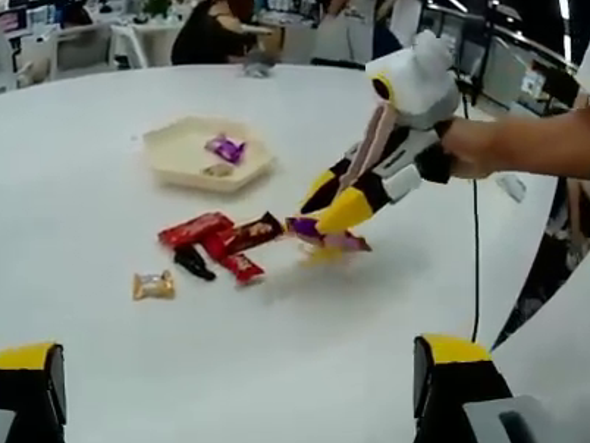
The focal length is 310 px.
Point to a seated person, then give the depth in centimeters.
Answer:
(213, 15), 98.3 centimeters

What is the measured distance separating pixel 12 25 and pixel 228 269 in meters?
2.903

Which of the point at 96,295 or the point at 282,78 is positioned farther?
the point at 282,78

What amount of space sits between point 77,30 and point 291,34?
3.846m

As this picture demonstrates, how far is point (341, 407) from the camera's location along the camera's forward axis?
0.744ft

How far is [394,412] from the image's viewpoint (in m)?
0.228

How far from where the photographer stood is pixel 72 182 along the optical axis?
36.3cm

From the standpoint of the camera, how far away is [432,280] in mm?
367

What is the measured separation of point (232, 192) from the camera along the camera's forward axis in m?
0.423

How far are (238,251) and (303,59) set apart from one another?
16.051 ft

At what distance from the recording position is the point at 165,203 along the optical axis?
1.231 ft

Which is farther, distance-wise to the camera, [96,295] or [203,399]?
[96,295]

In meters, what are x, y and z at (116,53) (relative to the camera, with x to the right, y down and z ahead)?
(-1.027, -1.009, 1.432)

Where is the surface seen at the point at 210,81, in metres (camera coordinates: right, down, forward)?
(-0.245, -0.426, 0.851)

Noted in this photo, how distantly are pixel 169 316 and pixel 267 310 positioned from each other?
9.2 centimetres

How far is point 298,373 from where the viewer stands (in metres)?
0.245

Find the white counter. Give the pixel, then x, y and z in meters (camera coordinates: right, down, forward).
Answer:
[50,264], at (-0.255, 0.052, 0.254)

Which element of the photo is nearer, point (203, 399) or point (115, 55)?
point (203, 399)

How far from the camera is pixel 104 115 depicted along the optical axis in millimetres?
557
